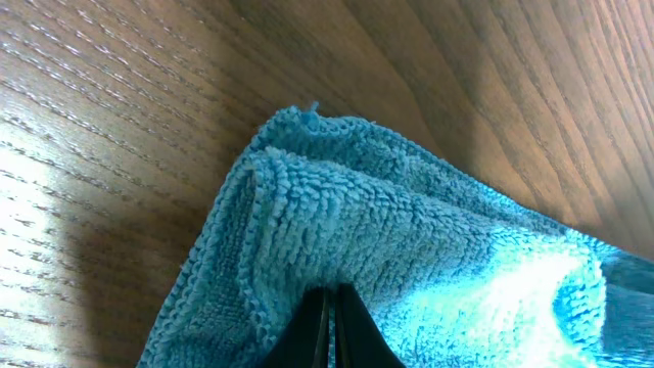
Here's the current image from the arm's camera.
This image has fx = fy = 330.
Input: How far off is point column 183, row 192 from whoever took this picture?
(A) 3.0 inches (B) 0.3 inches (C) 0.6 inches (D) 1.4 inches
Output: A
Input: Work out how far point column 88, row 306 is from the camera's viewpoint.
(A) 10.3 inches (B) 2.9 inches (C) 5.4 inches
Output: B
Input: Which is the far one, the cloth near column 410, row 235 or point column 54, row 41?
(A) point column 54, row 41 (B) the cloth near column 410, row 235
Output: B
